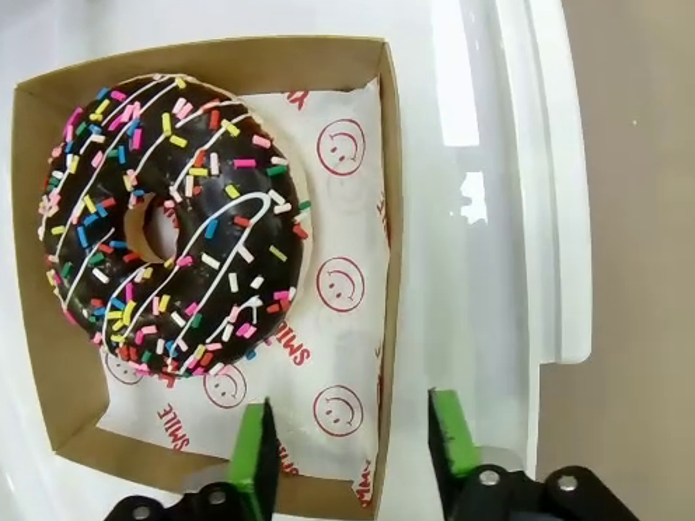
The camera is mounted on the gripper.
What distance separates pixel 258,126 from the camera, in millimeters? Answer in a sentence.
The distance between the camera and pixel 258,126 comes out to 132mm.
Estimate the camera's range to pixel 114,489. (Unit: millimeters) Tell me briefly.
Pixel 114,489 lies at roughly 209mm from the camera.
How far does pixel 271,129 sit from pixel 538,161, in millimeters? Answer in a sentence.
A straight line from pixel 538,161 to pixel 271,129 would be 85mm long.
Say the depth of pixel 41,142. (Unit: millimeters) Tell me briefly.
The estimated depth of pixel 41,142 from the camera is 153mm.
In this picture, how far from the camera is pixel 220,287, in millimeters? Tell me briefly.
The z-distance from the camera to pixel 220,287 is 132mm.
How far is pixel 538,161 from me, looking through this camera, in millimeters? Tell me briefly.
The depth of pixel 538,161 is 130mm.
